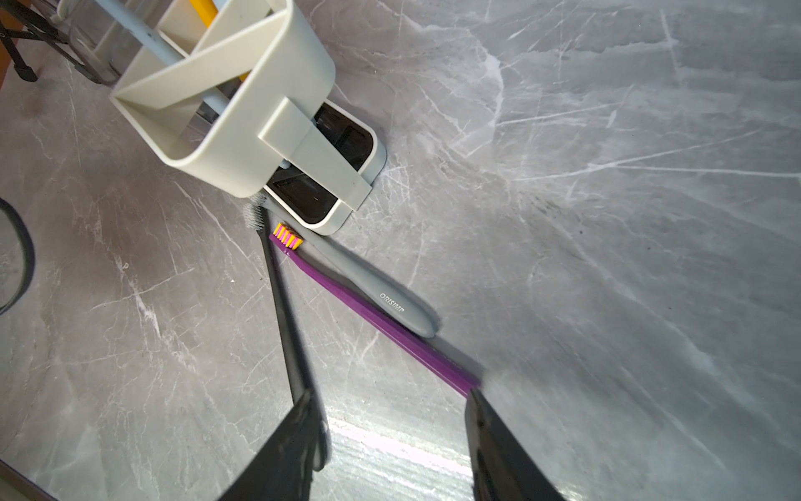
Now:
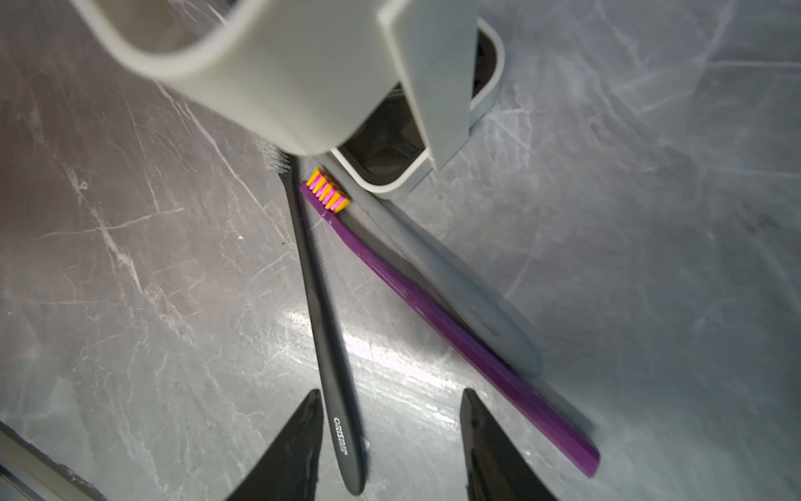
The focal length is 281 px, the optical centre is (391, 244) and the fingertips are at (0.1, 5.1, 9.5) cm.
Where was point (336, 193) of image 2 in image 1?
[292, 236]
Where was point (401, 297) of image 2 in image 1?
[340, 299]
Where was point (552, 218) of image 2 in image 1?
[428, 227]
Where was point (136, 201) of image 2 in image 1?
[161, 269]
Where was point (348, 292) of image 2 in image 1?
[306, 305]
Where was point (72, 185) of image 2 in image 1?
[117, 267]
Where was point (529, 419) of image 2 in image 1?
[432, 370]
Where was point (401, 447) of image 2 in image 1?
[350, 423]
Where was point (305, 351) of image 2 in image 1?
[277, 357]
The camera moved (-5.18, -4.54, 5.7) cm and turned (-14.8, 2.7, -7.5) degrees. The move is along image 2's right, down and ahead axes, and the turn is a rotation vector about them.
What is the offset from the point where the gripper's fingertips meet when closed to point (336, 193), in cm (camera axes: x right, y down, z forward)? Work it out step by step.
Same point in image 1: (292, 236)
Lens distortion: small
Without the rotation = (292, 236) rotated by (14.8, -2.7, 7.5) degrees = (279, 145)
Shift in x = 279 - 336 = -57 px
Pixels from centre = 279 - 391 = -112 px
Depth = (focal length * move right - pixels from centre * move ahead) / shift = (281 * (-5.18) - (-112) * 5.7) / (-57) = (-1455.58 - (-638.4)) / (-57) = -817.18 / (-57) = 14.3 cm
Right of the camera ~ -2.8 cm
Down from the camera ~ -2.4 cm
From the fingertips = (right, down, depth) - fingertips = (-2.8, -2.4, 14.3) - (0.1, 5.1, 9.5) = (-2.9, -7.5, 4.8) cm
Between the fingers? no
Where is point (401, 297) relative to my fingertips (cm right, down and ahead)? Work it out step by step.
Same point in image 1: (340, 299)
Lens distortion: small
Without the rotation = (340, 299) rotated by (14.8, -2.7, 7.5) degrees = (325, 218)
Shift in y = 218 - 297 = -79 px
Pixels from centre = 218 - 244 = -26 px
Depth = (focal length * move down - pixels from centre * move ahead) / shift = (281 * (-4.54) - (-26) * 5.7) / (-79) = (-1275.74 - (-148.2)) / (-79) = -1127.54 / (-79) = 14.3 cm
Right of the camera ~ 0.5 cm
Down from the camera ~ 2.5 cm
From the fingertips = (right, down, depth) - fingertips = (0.5, 2.5, 14.3) - (0.1, 5.1, 9.5) = (0.4, -2.6, 4.8) cm
Between the fingers? no
